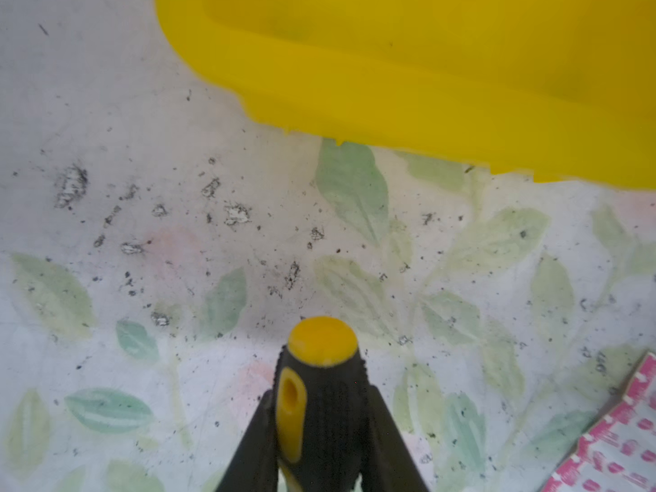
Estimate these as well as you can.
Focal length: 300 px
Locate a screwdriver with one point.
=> x=323, y=376
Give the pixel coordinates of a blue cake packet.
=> Not visible
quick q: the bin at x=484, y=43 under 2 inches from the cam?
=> No
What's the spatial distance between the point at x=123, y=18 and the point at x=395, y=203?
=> 5 inches
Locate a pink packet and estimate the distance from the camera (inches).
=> x=630, y=452, 7 inches
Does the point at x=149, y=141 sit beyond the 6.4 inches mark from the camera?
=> No
